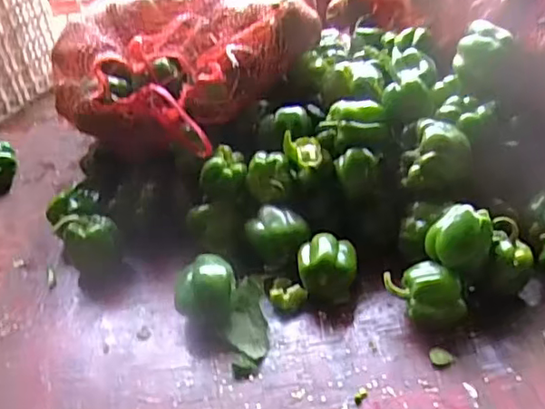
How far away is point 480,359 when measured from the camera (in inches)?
26.22

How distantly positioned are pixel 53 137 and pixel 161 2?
42.0cm

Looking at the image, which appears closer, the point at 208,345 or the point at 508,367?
the point at 508,367

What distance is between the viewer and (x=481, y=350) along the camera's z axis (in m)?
0.677

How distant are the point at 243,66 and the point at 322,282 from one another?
34.6cm

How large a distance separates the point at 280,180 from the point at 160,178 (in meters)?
0.200

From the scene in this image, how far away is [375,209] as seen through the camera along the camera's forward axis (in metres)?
0.815

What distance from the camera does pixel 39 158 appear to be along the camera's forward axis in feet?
3.751

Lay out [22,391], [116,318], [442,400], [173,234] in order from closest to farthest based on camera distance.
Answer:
[442,400] < [22,391] < [116,318] < [173,234]

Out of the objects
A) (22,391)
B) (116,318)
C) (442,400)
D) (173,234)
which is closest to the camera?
(442,400)

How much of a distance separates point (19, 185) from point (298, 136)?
0.551 m

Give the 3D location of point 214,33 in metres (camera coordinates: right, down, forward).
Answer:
(-0.088, -0.261, 0.903)

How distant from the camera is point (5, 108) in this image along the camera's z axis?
51.02 inches

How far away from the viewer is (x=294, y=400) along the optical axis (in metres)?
0.648

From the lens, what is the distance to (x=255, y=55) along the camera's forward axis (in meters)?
0.880

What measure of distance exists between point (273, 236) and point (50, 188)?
0.498 meters

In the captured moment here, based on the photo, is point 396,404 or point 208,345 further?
point 208,345

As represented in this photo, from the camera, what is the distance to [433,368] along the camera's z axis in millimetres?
664

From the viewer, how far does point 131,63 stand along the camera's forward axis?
893 millimetres

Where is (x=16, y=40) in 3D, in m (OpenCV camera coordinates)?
(-0.560, -0.359, 1.303)

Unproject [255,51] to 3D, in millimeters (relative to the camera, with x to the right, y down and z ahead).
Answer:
(-26, -228, 881)

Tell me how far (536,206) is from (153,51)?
585 mm

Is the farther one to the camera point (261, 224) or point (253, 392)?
point (261, 224)
